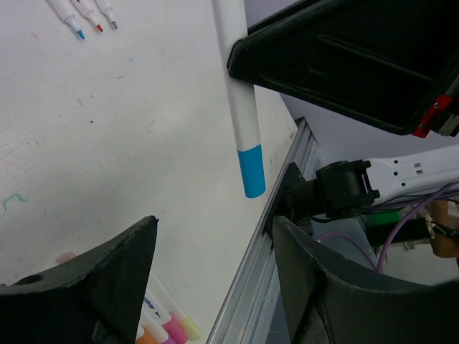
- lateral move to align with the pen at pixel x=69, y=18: Left: 15 cm.
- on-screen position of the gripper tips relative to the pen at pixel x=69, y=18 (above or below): Below.
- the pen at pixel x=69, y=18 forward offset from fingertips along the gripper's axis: 21 cm.
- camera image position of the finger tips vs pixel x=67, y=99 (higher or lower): Lower.
